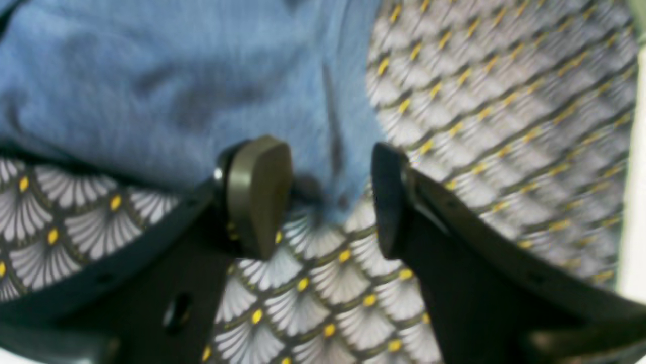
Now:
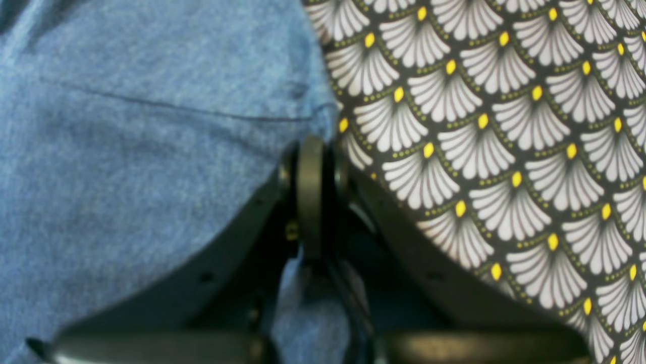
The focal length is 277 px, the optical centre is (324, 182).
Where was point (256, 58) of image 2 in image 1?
out of view
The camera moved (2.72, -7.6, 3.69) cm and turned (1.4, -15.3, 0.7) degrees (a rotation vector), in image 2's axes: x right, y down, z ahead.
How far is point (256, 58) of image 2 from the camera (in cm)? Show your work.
Same point in image 1: out of view, so can't triangulate
Estimated depth ≈ 13.5 cm
